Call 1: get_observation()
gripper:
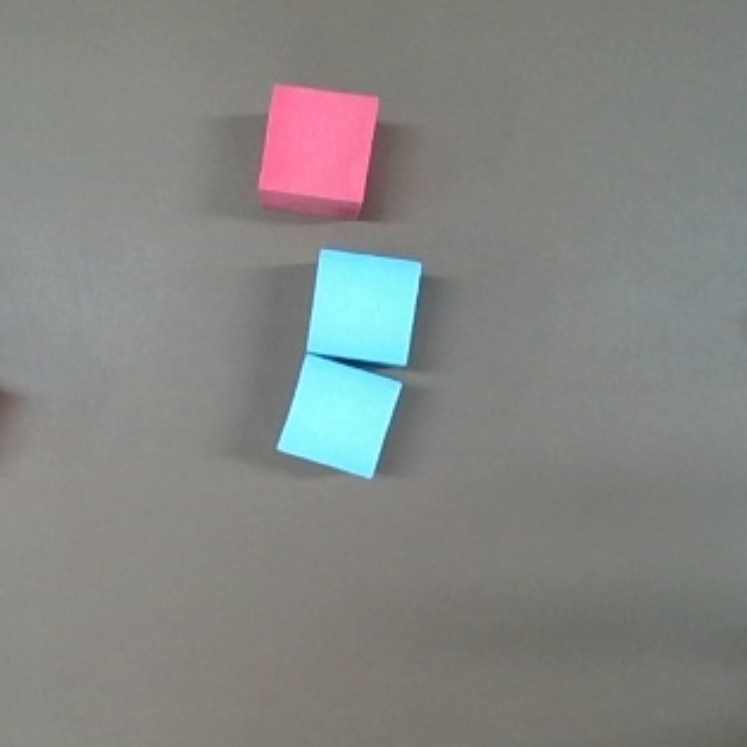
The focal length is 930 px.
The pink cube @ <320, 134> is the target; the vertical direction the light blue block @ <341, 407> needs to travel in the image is up.
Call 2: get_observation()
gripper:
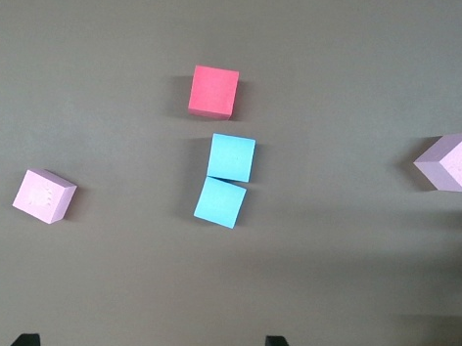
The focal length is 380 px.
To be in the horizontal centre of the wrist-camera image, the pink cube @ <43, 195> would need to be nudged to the right.
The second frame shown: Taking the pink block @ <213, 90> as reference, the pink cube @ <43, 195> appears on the left side in the photo.
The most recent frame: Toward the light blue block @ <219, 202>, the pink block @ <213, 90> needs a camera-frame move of 0.4 inches right, 6.1 inches down and 0.7 inches forward.
